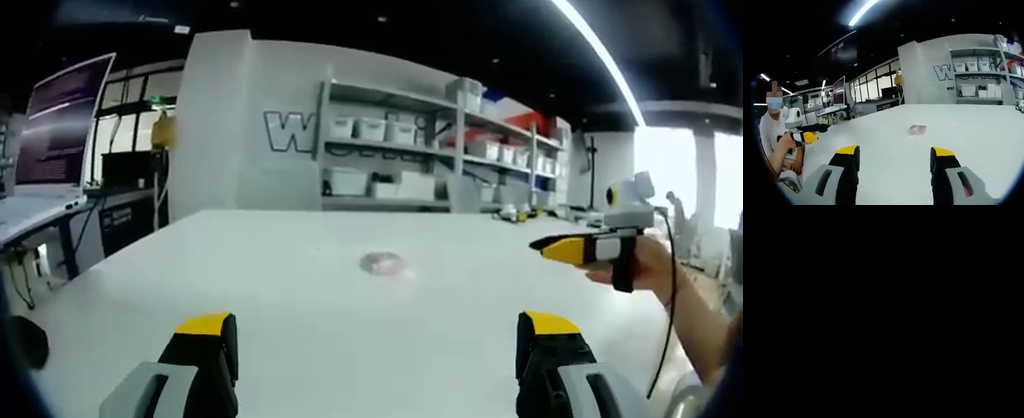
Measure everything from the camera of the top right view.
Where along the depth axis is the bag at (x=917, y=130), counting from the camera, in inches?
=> 14.3
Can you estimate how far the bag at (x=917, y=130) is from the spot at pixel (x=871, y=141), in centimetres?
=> 19.9
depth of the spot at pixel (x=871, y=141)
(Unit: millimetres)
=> 348
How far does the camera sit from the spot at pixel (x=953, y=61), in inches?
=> 74.8
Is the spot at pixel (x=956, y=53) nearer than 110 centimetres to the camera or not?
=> nope
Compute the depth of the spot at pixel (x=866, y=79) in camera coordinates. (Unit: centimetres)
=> 495.8
